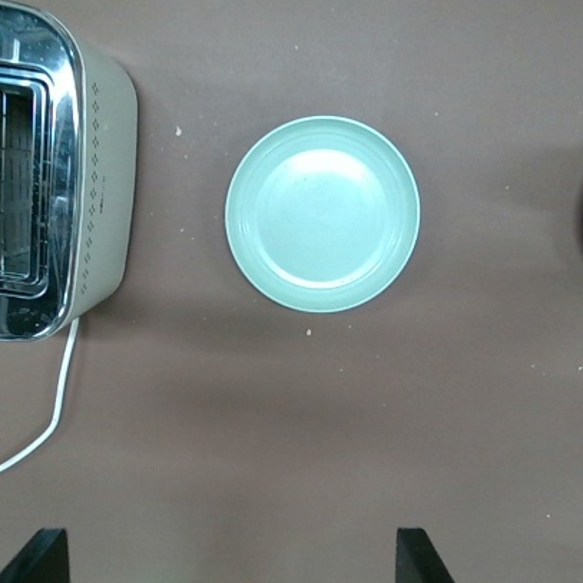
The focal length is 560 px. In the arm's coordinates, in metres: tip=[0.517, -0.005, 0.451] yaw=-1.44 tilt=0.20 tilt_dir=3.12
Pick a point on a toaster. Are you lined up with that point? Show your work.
Toaster: at (50, 119)
Spot straight below the gripper: (272, 270)
Gap right in the picture ~ -0.155 m
Gap up in the picture ~ 0.142 m
Picture right, in the arm's axes = (cos(yaw), sin(yaw)) = (cos(-1.44), sin(-1.44)) = (0.130, -0.991)
Picture up, in the arm's axes = (-sin(yaw), cos(yaw)) = (0.991, 0.130)
Move = gap right * picture right + gap up * picture up = -0.155 * (0.130, -0.991) + 0.142 * (0.991, 0.130) = (0.121, 0.172) m
Goal = tip + move = (0.517, -0.005) + (0.121, 0.172) = (0.638, 0.167) m
Distance to move = sqrt(0.121**2 + 0.172**2) = 0.210 m
Lined up (within 0.02 m)? 0.210 >= 0.02, so no
